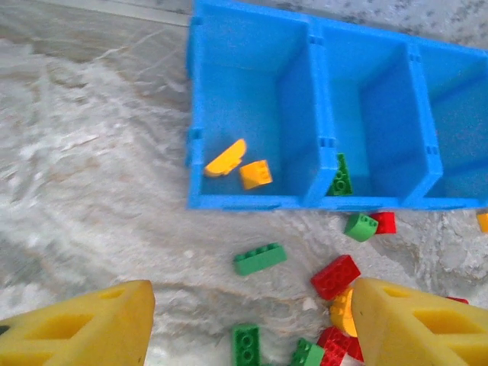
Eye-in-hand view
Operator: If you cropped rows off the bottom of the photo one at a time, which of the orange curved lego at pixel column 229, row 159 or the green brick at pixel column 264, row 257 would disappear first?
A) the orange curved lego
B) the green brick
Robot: B) the green brick
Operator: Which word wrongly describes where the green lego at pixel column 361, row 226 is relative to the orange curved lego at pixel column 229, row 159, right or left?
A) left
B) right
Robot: A) left
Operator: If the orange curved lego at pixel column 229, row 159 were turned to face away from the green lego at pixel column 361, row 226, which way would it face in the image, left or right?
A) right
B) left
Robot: B) left
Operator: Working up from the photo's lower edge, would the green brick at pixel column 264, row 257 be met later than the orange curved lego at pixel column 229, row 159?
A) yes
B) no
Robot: B) no
